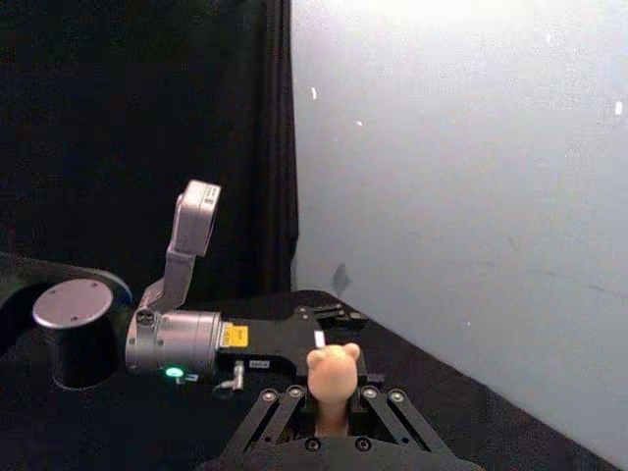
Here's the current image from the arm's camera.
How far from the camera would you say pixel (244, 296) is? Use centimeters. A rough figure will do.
The range from the camera to pixel (244, 296) is 106 cm.
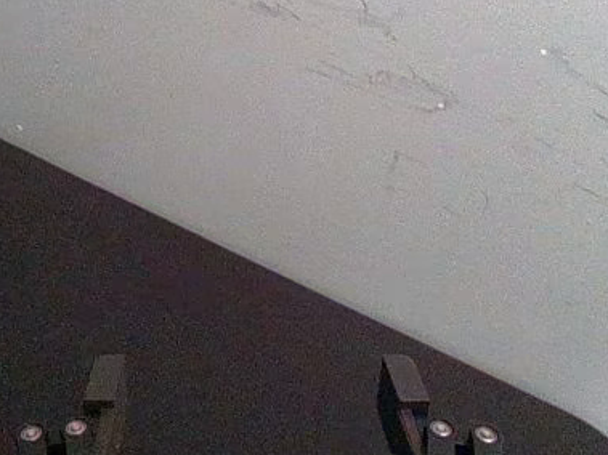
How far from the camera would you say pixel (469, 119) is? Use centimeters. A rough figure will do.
The range from the camera to pixel (469, 119) is 39 cm.
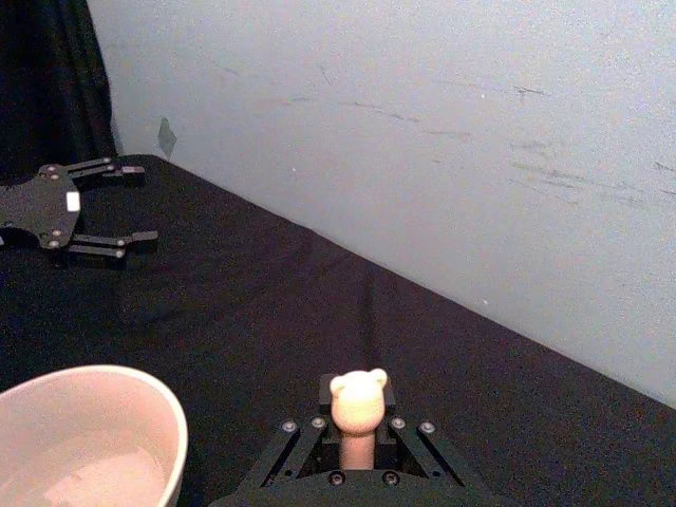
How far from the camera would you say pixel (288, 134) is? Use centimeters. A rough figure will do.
The range from the camera to pixel (288, 134) is 54 cm.
